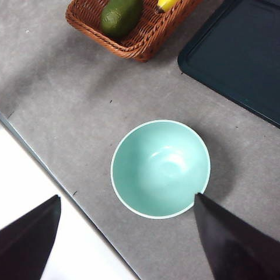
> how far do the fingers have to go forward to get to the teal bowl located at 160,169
Approx. 21.8 cm.
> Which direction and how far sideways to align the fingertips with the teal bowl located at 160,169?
Right by 4.5 cm.
